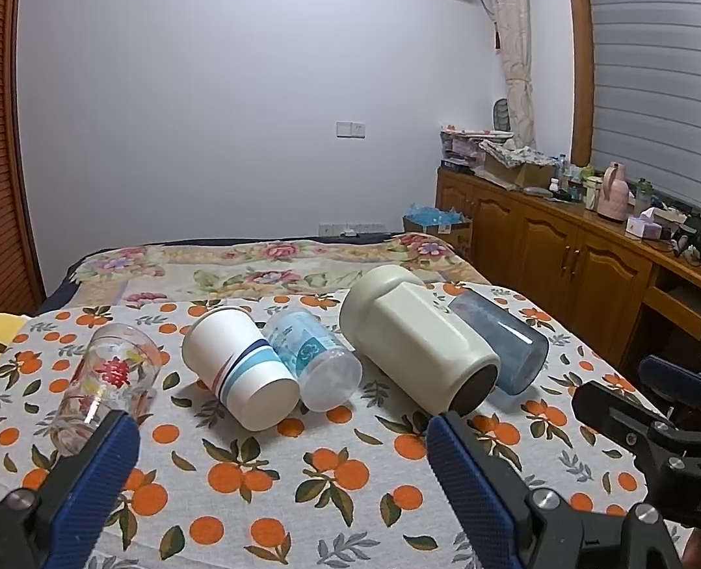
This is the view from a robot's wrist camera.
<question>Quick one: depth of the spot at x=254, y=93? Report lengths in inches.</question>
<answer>75.9 in.</answer>
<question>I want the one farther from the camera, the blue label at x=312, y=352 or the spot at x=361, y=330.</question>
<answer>The spot at x=361, y=330.</answer>
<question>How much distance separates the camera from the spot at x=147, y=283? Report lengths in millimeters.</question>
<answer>1069 mm.</answer>
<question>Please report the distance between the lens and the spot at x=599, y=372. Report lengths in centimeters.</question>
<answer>39.3 cm.</answer>
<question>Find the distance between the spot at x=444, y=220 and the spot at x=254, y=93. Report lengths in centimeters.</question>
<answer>122.1 cm.</answer>
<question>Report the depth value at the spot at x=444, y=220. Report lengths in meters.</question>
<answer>2.101 m.</answer>
